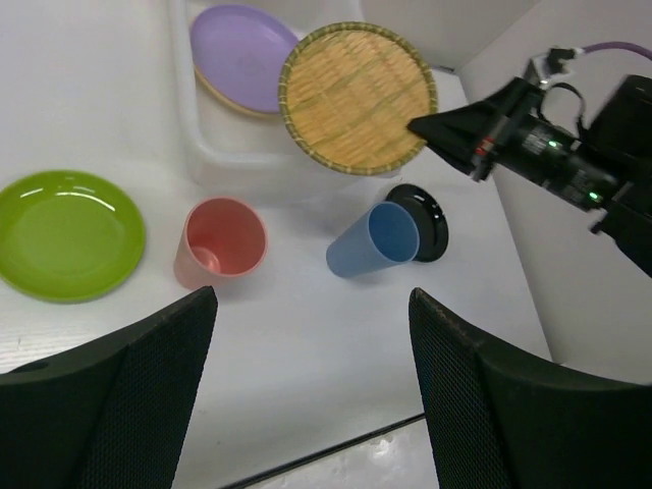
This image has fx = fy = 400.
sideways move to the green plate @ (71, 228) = 28.3 centimeters to the left
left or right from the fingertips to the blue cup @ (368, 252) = Right
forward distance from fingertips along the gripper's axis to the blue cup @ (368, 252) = 24.3 centimeters
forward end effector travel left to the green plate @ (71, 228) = 21.7 centimeters
